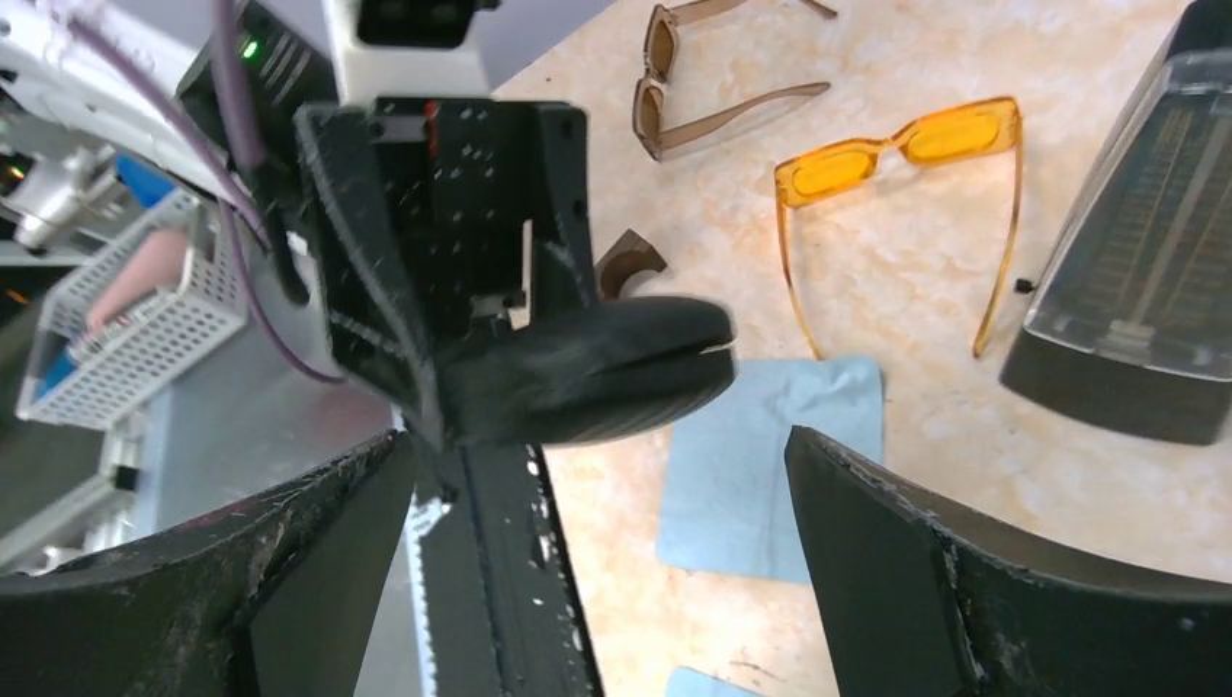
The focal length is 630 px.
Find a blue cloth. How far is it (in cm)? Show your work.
Position in the image: (730, 533)
Edges: (760, 577), (786, 360)
Size in the image = sqrt((786 - 760)^2 + (577 - 360)^2) = 219 px
True size ≈ 13.6 cm
Depth = focal length * true size / size in the image = 630 * 13.6 / 219 = 39.1 cm
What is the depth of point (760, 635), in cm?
35.5
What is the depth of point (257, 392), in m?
0.68
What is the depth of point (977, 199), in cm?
39.3
